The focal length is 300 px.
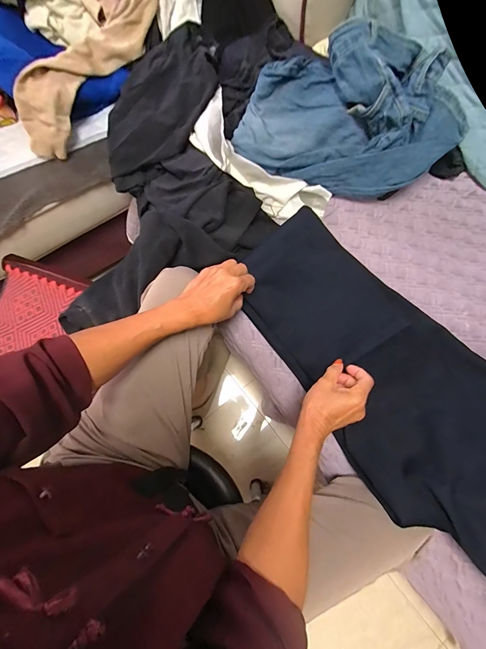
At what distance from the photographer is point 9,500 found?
231 millimetres

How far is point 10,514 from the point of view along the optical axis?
22.2 cm

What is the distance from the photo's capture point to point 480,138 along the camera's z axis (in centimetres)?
56.0

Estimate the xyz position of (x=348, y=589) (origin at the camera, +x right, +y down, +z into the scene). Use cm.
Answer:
(15.5, 38.7, 44.1)

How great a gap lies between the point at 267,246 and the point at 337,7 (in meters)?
0.54

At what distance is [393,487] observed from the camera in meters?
0.47

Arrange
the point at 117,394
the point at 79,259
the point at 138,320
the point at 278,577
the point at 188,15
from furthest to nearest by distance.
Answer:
the point at 79,259
the point at 188,15
the point at 117,394
the point at 138,320
the point at 278,577

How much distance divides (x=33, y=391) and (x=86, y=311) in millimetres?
272

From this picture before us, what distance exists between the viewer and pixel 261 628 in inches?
11.16

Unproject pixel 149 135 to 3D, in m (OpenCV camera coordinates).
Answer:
(-0.186, -0.375, 0.601)

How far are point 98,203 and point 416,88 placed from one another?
2.137 feet

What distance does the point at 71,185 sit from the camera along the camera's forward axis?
0.64 m

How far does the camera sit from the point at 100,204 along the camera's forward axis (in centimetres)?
70.1

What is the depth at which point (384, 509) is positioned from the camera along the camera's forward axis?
45.7cm

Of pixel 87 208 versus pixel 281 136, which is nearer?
pixel 281 136

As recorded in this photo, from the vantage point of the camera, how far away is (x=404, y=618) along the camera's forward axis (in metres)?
0.77

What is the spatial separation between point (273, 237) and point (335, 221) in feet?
0.43

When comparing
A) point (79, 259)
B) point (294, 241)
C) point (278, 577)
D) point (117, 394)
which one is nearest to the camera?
point (278, 577)

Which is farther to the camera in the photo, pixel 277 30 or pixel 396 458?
pixel 277 30

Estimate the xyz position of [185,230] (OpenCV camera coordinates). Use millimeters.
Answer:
(-102, -166, 535)

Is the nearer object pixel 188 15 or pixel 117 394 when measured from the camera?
pixel 117 394

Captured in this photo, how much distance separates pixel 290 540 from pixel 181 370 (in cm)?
28.2

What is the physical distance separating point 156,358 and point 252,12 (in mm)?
764
